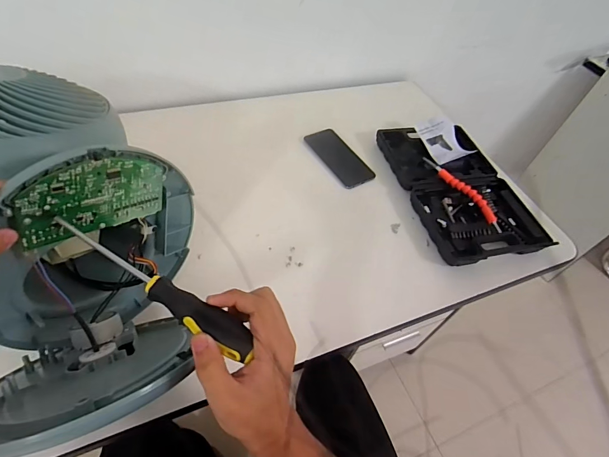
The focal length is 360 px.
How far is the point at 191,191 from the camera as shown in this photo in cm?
46.7

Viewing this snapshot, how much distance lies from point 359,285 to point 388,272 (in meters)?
0.056

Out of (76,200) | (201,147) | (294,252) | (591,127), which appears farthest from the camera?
(591,127)

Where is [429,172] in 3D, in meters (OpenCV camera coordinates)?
(0.245, -0.110, 0.712)

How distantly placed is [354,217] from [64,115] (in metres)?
0.446

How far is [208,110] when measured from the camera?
0.821 meters

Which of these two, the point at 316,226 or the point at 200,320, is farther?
the point at 316,226

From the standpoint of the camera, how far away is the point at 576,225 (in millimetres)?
1253

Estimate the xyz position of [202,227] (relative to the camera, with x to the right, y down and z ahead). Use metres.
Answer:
(-0.168, -0.002, 0.595)

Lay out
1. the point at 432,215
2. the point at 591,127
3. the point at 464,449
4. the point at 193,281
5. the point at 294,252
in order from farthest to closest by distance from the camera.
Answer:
the point at 591,127, the point at 464,449, the point at 432,215, the point at 294,252, the point at 193,281

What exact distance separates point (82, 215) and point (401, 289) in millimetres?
436

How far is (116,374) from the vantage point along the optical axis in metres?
0.356

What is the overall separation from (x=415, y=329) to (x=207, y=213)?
66.8cm

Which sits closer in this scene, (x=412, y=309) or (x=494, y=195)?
(x=412, y=309)

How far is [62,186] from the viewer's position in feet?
1.100

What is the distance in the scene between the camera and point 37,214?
331 millimetres

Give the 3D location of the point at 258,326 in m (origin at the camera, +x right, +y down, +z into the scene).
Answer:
(-0.038, 0.080, 0.296)

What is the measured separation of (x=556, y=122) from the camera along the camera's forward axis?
124.4cm

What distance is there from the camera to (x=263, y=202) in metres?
0.651

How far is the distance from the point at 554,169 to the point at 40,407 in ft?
5.076

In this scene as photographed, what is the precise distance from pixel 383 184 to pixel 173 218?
0.397 meters

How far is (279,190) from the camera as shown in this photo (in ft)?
2.201

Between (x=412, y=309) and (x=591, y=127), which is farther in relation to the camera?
(x=591, y=127)
